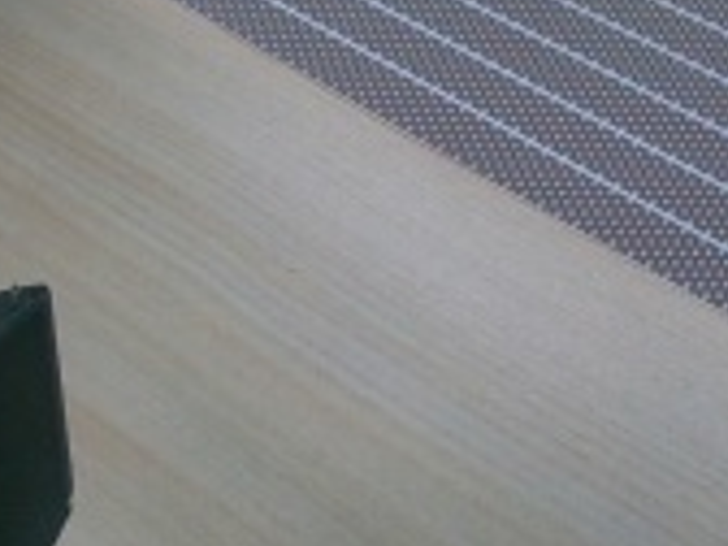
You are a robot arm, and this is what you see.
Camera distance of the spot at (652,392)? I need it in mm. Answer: About 162 millimetres from the camera.
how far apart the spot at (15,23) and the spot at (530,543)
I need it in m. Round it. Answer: Close to 0.16 metres.
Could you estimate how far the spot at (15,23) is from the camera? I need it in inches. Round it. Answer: Looks like 8 inches.
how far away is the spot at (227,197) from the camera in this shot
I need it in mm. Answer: It's about 187 millimetres away.
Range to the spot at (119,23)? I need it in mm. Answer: Roughly 212 millimetres.
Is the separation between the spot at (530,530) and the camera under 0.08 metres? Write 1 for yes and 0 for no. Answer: 0
